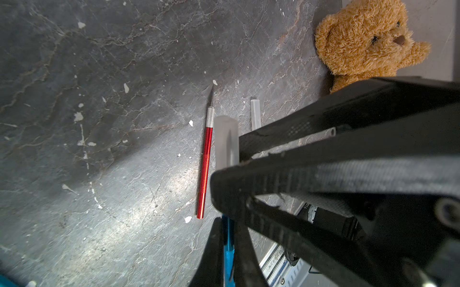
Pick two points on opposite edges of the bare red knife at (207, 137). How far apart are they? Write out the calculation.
Actual span ≈ 13.6 cm
Edges: (200, 218), (213, 86)
Span in the image = √((213 − 200)² + (218 − 86)²) = 133 px
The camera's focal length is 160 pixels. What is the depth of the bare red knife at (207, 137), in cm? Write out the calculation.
Depth = focal length × actual span ÷ span in the image = 160 × 13.6 ÷ 133 = 16.4 cm
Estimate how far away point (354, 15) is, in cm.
24.5
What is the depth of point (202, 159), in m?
0.176
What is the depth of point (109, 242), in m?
0.133
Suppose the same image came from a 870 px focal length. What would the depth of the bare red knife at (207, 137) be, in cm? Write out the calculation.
Depth = focal length × actual span ÷ span in the image = 870 × 13.6 ÷ 133 = 89.0 cm
